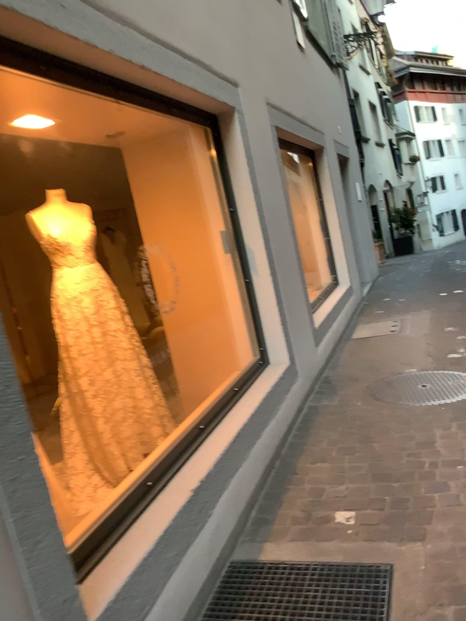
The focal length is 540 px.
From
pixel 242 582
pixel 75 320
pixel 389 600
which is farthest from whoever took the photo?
pixel 75 320

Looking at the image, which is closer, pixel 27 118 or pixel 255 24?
pixel 27 118

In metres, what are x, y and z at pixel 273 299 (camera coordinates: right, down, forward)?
(0.27, -0.07, 3.60)

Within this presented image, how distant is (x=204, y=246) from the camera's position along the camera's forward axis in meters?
3.60

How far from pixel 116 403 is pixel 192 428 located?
0.71 meters

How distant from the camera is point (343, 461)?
286 centimetres

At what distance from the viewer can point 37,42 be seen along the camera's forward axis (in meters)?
1.73

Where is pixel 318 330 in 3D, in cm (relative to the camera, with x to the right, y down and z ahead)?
(73, 17, 459)

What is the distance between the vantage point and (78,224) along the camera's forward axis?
317 cm

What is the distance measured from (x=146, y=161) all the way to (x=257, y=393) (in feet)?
5.68

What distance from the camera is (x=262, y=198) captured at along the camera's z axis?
143 inches

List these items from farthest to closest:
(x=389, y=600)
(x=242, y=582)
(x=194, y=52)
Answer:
1. (x=194, y=52)
2. (x=242, y=582)
3. (x=389, y=600)

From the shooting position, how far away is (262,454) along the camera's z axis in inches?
112

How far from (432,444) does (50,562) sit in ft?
6.88

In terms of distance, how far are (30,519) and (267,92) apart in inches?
149

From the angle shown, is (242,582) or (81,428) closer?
(242,582)

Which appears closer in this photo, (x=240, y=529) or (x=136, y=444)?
(x=240, y=529)

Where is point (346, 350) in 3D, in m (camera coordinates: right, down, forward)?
(1.05, 0.37, 4.99)

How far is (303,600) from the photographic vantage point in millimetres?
1918

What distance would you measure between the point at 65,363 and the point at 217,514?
1.45 m

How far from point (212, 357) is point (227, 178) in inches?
48.2

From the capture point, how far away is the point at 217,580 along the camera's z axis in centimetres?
211

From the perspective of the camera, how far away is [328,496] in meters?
2.55
